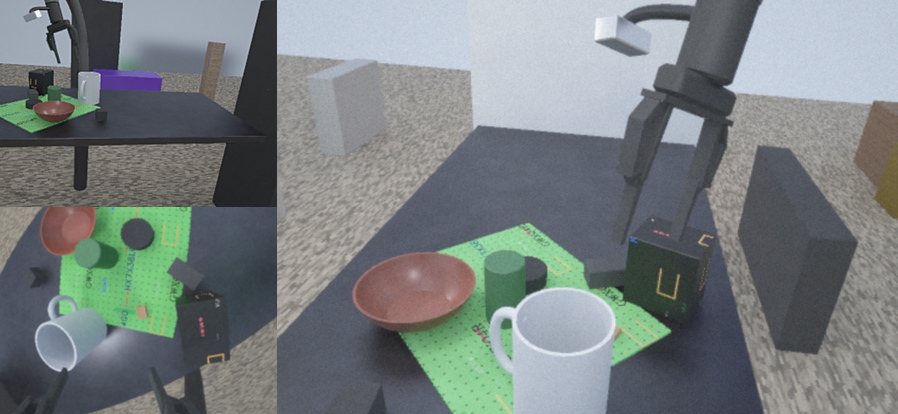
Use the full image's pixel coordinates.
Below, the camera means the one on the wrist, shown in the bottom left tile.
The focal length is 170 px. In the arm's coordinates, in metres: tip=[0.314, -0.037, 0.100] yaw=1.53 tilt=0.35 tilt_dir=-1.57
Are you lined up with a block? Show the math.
Block: pixel (141, 312)
Spot straight below the gripper: (137, 332)
Error right in the picture ≈ 0.008 m
Error up in the picture ≈ 0.041 m
Picture right, in the arm's axes = (cos(yaw), sin(yaw)) = (cos(1.53), sin(1.53)) = (0.041, 0.999)
Picture up, in the arm's axes = (-sin(yaw), cos(yaw)) = (-0.999, 0.041)
Move = error right · picture right + error up · picture up = 0.008 · (0.041, 0.999) + 0.041 · (-0.999, 0.041) = (-0.041, 0.010) m
New position = tip + move = (0.314, -0.037) + (-0.041, 0.010) = (0.273, -0.027) m
Distance to move = √((-0.041)² + 0.010²) = 0.042 m
Lined up (within 0.02 m)? 0.042 ≥ 0.02, so no
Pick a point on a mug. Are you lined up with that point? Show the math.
Mug: pixel (78, 330)
Spot straight below the gripper: (137, 332)
Error right in the picture ≈ -0.073 m
Error up in the picture ≈ 0.026 m
Picture right, in the arm's axes = (cos(yaw), sin(yaw)) = (cos(1.53), sin(1.53)) = (0.041, 0.999)
Picture up, in the arm's axes = (-sin(yaw), cos(yaw)) = (-0.999, 0.041)
Move = error right · picture right + error up · picture up = -0.073 · (0.041, 0.999) + 0.026 · (-0.999, 0.041) = (-0.029, -0.072) m
New position = tip + move = (0.314, -0.037) + (-0.029, -0.072) = (0.285, -0.109) m
Distance to move = √((-0.029)² + (-0.072)²) = 0.078 m
Lined up (within 0.02 m)? 0.078 ≥ 0.02, so no
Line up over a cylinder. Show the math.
Cylinder: pixel (96, 254)
Spot straight below the gripper: (137, 332)
Error right in the picture ≈ -0.044 m
Error up in the picture ≈ 0.137 m
Picture right, in the arm's axes = (cos(yaw), sin(yaw)) = (cos(1.53), sin(1.53)) = (0.041, 0.999)
Picture up, in the arm's axes = (-sin(yaw), cos(yaw)) = (-0.999, 0.041)
Move = error right · picture right + error up · picture up = -0.044 · (0.041, 0.999) + 0.137 · (-0.999, 0.041) = (-0.139, -0.038) m
New position = tip + move = (0.314, -0.037) + (-0.139, -0.038) = (0.175, -0.075) m
Distance to move = √((-0.139)² + (-0.038)²) = 0.144 m
Lined up before moving (within 0.02 m)? 0.144 ≥ 0.02, so no
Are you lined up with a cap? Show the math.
Cap: pixel (136, 234)
Spot straight below the gripper: (137, 332)
Error right in the picture ≈ 0.003 m
Error up in the picture ≈ 0.177 m
Picture right, in the arm's axes = (cos(yaw), sin(yaw)) = (cos(1.53), sin(1.53)) = (0.041, 0.999)
Picture up, in the arm's axes = (-sin(yaw), cos(yaw)) = (-0.999, 0.041)
Move = error right · picture right + error up · picture up = 0.003 · (0.041, 0.999) + 0.177 · (-0.999, 0.041) = (-0.177, 0.010) m
New position = tip + move = (0.314, -0.037) + (-0.177, 0.010) = (0.137, -0.027) m
Distance to move = √((-0.177)² + 0.010²) = 0.177 m
Lined up (within 0.02 m)? 0.177 ≥ 0.02, so no
